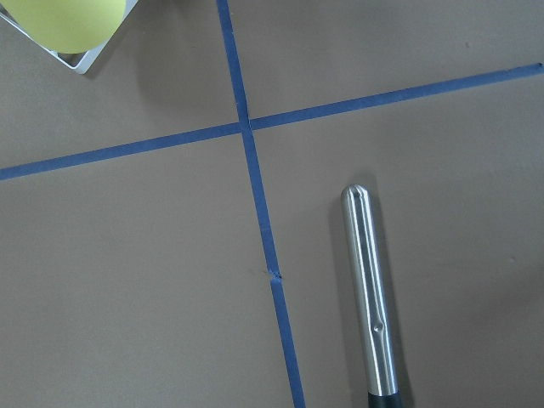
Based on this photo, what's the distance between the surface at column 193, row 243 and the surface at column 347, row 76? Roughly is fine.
The surface at column 347, row 76 lies at a distance from the surface at column 193, row 243 of about 201 mm.
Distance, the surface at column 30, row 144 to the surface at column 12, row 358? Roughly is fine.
The surface at column 30, row 144 and the surface at column 12, row 358 sit about 193 mm from each other.
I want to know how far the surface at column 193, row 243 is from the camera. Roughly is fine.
Along the camera's viewing axis, the surface at column 193, row 243 is 351 mm out.
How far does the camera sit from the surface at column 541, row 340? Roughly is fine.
The z-distance from the camera to the surface at column 541, row 340 is 343 mm.
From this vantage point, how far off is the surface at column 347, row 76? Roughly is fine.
The surface at column 347, row 76 lies at roughly 350 mm from the camera.
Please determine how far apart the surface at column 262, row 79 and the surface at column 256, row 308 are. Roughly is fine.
The segment joining the surface at column 262, row 79 and the surface at column 256, row 308 has a length of 203 mm.
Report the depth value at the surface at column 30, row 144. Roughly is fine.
The surface at column 30, row 144 appears at a camera distance of 356 mm.
